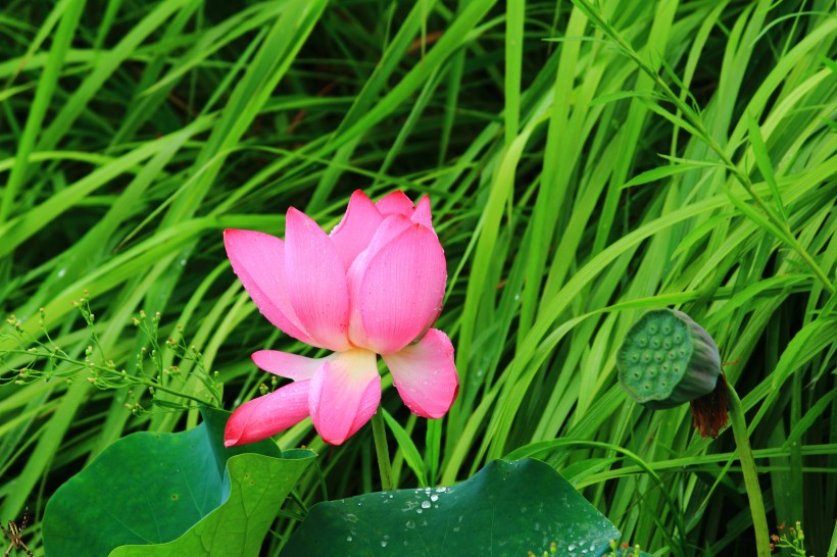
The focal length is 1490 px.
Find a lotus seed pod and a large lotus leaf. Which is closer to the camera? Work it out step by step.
Lotus seed pod: at (668, 360), depth ≈ 107.6 cm
Large lotus leaf: at (459, 520), depth ≈ 126.0 cm
Compare the depths: 107.6 < 126.0
Closer: lotus seed pod
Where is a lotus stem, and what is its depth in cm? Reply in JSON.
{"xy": [382, 450], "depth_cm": 120.0}
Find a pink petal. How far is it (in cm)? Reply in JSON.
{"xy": [316, 282], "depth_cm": 116.7}
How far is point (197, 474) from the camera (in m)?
1.38
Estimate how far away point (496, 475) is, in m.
1.26
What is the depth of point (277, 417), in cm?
114.9
